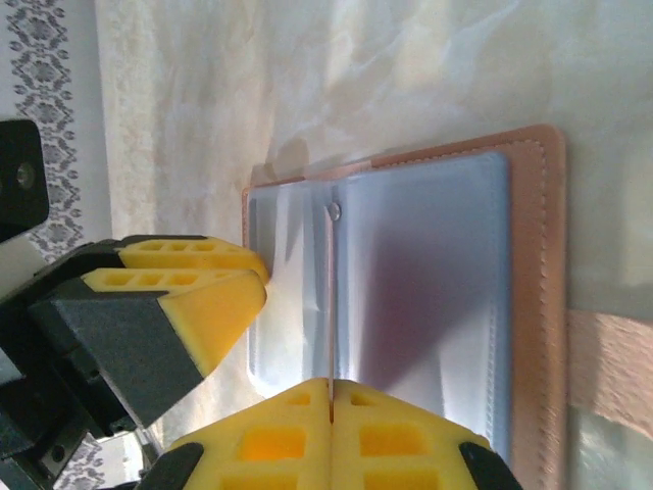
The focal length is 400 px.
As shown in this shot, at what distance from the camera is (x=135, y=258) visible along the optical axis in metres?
0.170

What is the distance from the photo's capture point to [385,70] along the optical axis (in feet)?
0.420

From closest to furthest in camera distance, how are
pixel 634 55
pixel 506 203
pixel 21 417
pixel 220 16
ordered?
pixel 634 55 → pixel 506 203 → pixel 21 417 → pixel 220 16

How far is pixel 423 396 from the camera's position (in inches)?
4.82

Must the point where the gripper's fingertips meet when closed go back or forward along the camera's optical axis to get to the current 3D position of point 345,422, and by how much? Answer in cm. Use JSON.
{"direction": "back", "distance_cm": 2.3}

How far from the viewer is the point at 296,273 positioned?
0.178 m

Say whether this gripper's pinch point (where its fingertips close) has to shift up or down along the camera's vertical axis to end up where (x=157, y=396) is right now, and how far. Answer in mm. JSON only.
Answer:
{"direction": "down", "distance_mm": 19}

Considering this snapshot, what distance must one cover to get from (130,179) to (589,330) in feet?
1.581

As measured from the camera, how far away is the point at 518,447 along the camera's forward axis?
99 mm

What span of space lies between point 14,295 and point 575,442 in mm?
173

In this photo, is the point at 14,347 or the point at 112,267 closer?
the point at 14,347

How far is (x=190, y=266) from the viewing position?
0.171 m

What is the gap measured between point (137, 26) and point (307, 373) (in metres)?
0.380

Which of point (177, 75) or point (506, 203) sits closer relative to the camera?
point (506, 203)

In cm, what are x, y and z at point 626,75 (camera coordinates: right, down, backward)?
(5.8, -3.4, -7.7)

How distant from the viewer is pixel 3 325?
0.130m

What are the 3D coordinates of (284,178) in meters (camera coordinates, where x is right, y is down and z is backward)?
(-0.019, -0.033, -0.184)

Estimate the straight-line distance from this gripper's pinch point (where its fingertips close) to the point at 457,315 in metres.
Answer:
0.043

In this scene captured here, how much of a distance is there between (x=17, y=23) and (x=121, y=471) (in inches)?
28.20

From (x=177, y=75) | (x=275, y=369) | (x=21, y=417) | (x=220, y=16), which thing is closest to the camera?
(x=21, y=417)

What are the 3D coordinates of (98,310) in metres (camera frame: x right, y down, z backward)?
(-0.077, 0.021, -0.134)

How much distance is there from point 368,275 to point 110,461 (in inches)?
29.21

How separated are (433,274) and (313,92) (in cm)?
9.0

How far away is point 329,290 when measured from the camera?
15.7 centimetres

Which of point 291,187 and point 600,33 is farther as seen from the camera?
point 291,187

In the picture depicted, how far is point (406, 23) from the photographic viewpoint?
0.119 m

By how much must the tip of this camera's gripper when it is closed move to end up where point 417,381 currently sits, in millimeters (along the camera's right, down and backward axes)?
(28, 5, -30)
